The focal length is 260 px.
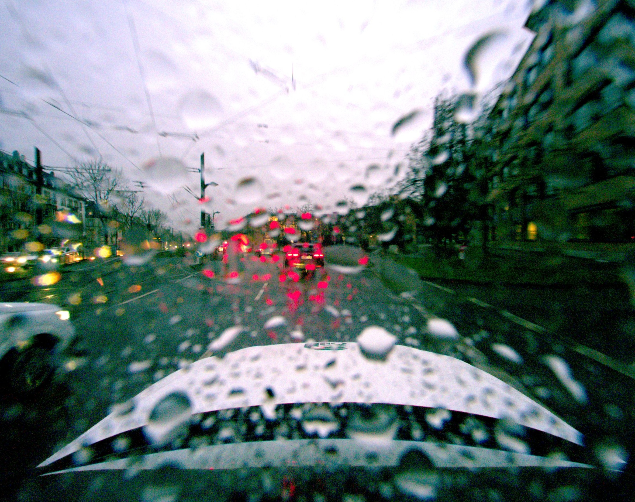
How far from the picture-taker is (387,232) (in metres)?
39.6

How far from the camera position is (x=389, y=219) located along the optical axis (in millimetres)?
33776

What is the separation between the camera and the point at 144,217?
51.2m

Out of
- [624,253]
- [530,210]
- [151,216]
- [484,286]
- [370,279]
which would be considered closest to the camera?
[484,286]

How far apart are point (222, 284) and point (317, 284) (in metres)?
12.1

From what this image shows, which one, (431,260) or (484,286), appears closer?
(484,286)

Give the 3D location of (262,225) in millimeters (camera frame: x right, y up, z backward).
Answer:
(-12760, 5904, -60071)

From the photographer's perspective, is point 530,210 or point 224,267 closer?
point 224,267

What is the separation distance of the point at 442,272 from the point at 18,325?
12.4 m

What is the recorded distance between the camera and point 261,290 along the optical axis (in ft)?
27.5

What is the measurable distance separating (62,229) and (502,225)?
142ft

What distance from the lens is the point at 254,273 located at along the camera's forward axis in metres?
13.5

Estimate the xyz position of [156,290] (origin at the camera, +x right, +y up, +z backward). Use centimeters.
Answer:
(-550, -131, -907)

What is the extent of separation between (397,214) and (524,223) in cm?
1335

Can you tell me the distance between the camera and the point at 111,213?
30674 mm

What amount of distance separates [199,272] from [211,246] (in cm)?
203

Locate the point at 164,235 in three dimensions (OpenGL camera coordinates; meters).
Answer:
(-10.46, 1.04, -17.99)

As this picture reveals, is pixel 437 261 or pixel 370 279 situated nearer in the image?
pixel 370 279

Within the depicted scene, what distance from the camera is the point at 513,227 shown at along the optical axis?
2893 centimetres

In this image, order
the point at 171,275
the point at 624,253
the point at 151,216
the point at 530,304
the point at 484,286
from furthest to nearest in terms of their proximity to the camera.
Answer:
1. the point at 151,216
2. the point at 171,275
3. the point at 624,253
4. the point at 484,286
5. the point at 530,304

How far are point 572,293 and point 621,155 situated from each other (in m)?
12.4

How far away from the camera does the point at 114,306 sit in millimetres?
6774

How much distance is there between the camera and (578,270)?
35.5ft
